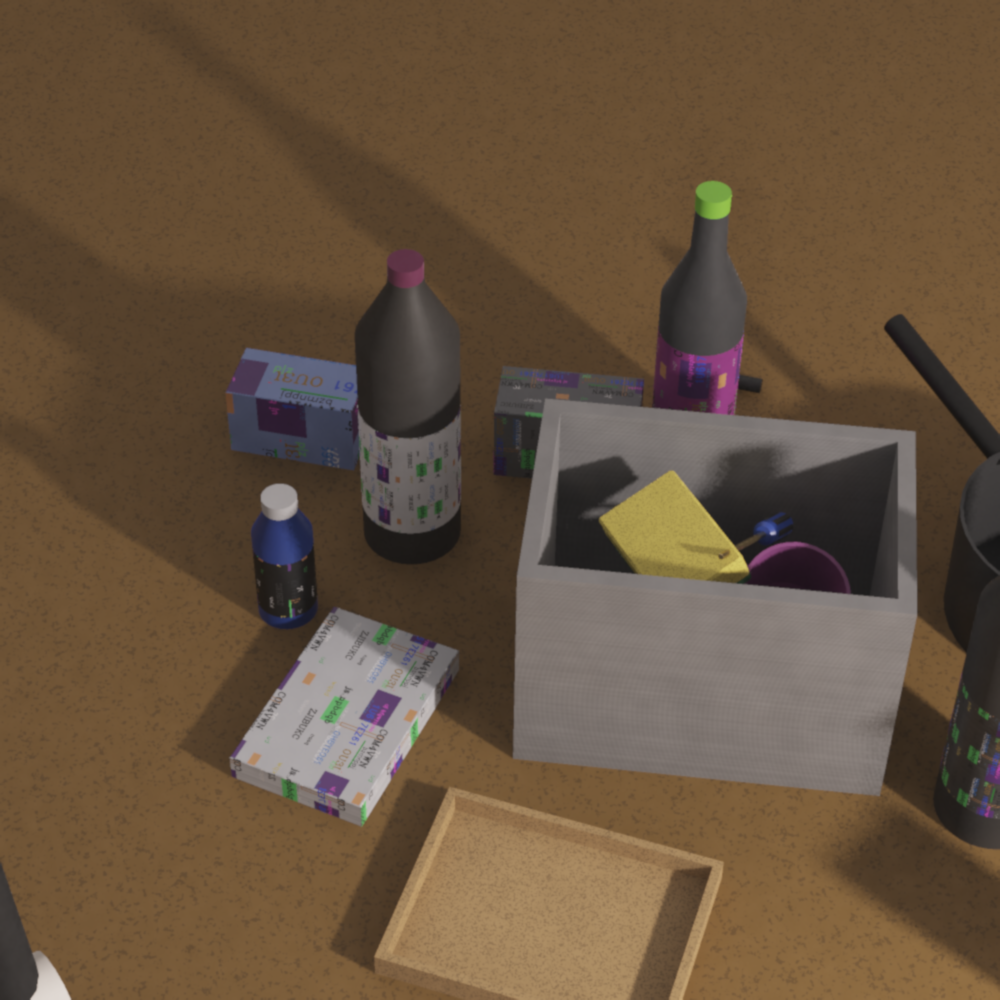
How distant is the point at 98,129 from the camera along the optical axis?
8.161 feet

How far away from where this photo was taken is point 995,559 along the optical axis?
203.8 cm

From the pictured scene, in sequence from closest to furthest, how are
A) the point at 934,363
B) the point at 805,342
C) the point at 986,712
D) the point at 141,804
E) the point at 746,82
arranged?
the point at 986,712 → the point at 141,804 → the point at 934,363 → the point at 805,342 → the point at 746,82

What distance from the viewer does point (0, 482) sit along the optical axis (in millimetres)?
2101

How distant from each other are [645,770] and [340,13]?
1150mm

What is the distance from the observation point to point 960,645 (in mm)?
1970

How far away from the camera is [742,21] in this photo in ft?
8.685

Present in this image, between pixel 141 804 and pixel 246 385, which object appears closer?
pixel 141 804

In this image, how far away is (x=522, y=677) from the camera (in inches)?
71.07

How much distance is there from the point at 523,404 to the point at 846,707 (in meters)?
0.451

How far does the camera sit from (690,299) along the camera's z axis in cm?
197.7

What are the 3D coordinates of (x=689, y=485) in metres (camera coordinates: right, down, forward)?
(0.157, -0.012, 1.894)

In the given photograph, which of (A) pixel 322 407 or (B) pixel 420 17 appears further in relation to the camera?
(B) pixel 420 17

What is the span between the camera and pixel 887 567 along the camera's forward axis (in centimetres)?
182.1

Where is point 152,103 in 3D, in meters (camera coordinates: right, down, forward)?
(-0.384, -0.438, 2.522)

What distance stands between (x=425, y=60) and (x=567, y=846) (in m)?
1.101

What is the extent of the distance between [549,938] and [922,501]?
593 mm
